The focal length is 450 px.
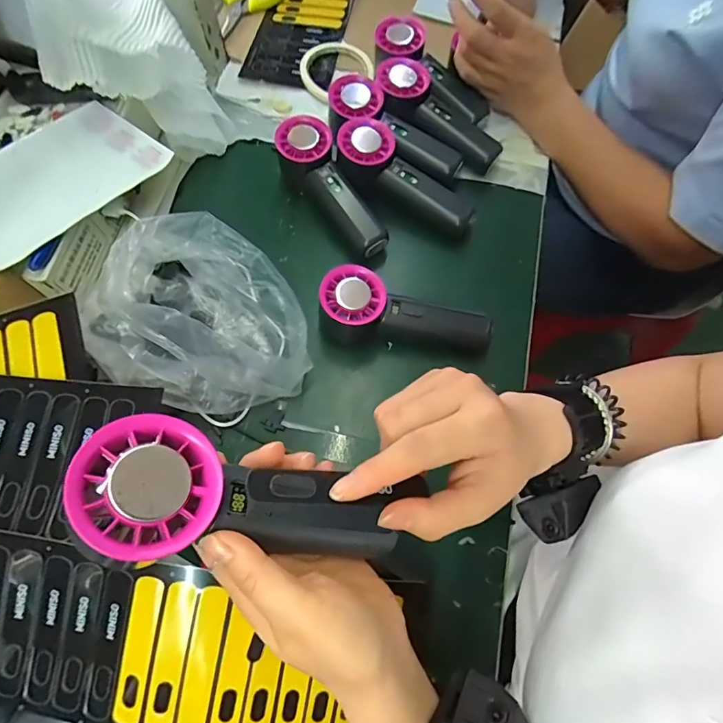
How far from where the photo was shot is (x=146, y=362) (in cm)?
35.5

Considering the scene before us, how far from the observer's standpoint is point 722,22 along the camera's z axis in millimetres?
368

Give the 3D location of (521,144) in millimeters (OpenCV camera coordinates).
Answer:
(183, -249, 516)

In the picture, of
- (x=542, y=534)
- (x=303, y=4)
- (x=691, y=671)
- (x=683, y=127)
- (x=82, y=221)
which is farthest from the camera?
(x=303, y=4)

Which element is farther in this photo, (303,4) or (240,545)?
(303,4)

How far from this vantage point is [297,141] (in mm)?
445

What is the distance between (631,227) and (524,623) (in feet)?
1.310

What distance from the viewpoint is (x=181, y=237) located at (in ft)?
1.265

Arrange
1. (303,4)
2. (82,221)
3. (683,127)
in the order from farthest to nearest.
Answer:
1. (303,4)
2. (683,127)
3. (82,221)

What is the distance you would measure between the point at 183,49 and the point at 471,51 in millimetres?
285

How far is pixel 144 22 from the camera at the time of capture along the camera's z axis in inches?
17.01

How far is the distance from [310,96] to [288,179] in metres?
0.134

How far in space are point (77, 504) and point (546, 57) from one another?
54.8 centimetres

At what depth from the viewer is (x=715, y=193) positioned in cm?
40.7

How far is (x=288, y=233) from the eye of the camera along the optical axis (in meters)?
0.477

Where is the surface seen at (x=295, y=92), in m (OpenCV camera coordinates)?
(-0.080, -0.326, 0.544)

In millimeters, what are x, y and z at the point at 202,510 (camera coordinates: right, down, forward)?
(-67, 62, 186)

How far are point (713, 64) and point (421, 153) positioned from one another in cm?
25.3

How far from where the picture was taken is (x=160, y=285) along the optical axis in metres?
0.433

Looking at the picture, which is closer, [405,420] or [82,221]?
[405,420]

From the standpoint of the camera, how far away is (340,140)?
45.3cm

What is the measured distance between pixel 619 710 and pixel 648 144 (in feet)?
1.828

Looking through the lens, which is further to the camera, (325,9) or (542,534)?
(325,9)
